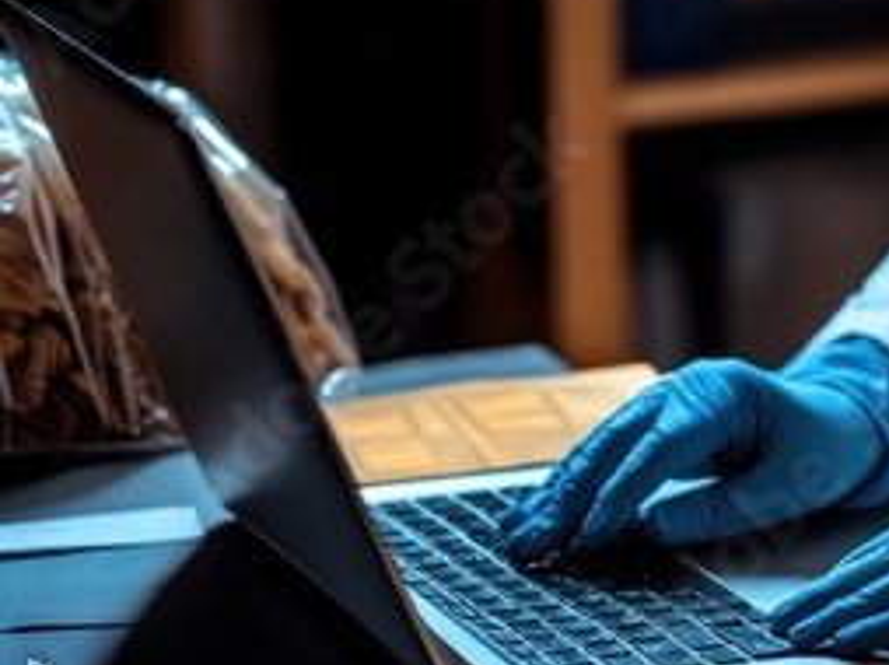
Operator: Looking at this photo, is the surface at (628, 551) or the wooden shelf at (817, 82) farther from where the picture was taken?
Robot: the wooden shelf at (817, 82)
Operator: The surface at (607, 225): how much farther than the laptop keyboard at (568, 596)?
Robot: 1.13 m
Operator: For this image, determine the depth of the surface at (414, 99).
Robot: 2.73 m
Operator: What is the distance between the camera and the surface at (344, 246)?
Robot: 2.72 m
